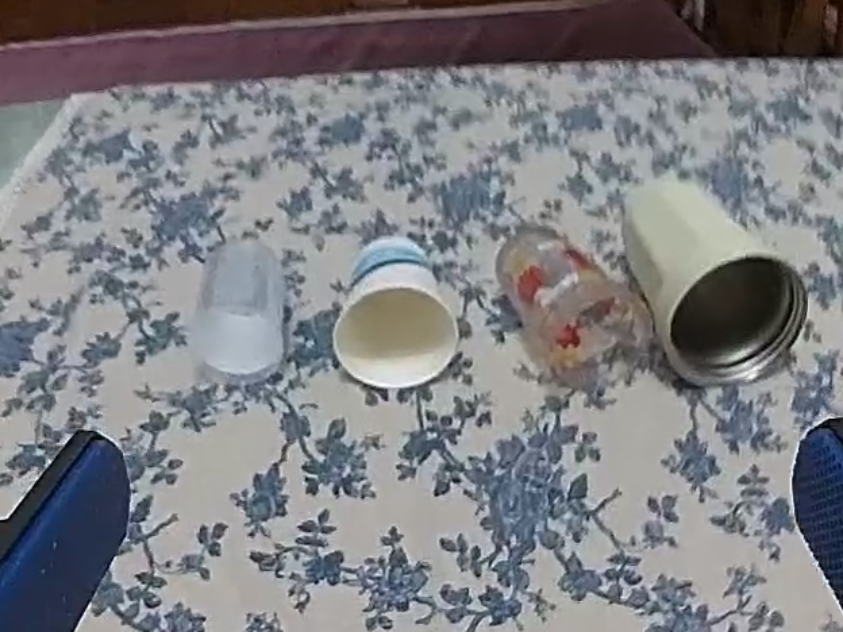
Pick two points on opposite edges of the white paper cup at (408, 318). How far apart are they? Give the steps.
Physical size ≈ 6.8 cm
Edge pixels: (345, 299), (458, 333)
Size in pixels = √((458 − 345)² + (333 − 299)²) = 118 px
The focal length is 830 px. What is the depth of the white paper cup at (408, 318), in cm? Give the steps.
Depth = focal length × physical size / size in pixels = 830 × 6.8 / 118 = 47.8 cm
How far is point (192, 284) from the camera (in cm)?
58.3
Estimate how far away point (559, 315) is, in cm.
48.6
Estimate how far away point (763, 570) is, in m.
0.36
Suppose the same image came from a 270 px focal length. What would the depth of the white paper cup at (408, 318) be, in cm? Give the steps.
Depth = focal length × physical size / size in pixels = 270 × 6.8 / 118 = 15.6 cm
